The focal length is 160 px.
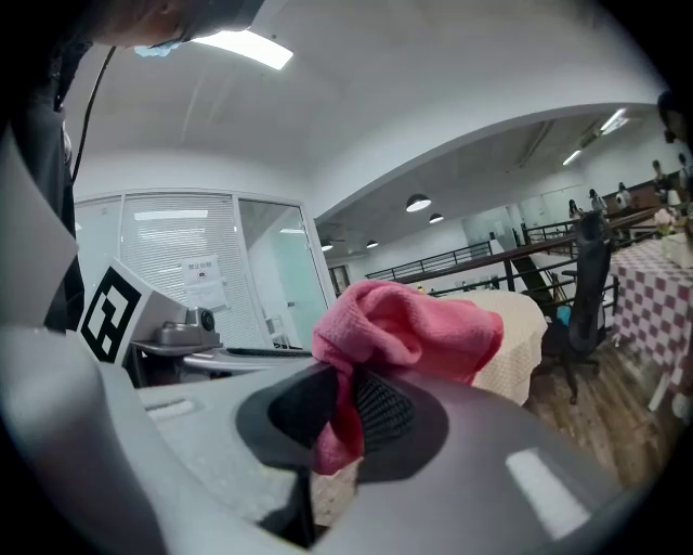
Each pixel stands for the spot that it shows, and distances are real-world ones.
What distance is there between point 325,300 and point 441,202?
6.79 meters

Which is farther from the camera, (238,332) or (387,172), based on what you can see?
(387,172)

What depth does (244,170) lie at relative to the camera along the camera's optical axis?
5.950 ft

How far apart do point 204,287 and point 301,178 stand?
2.33 m

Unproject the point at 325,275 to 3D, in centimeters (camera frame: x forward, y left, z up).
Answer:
(258.8, 34.5, 2.2)

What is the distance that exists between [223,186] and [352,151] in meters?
1.84

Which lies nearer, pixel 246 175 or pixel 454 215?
pixel 246 175

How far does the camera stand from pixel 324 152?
2415 mm

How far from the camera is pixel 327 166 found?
2.40 meters

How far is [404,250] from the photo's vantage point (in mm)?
7874

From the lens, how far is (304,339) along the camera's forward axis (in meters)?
3.03

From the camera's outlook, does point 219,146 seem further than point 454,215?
No

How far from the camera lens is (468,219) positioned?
20.851 ft

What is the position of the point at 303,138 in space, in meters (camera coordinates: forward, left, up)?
(2.606, 0.855, 2.749)

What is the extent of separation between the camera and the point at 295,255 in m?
2.75

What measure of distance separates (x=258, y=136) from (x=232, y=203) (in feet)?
4.95

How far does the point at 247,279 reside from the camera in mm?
1675
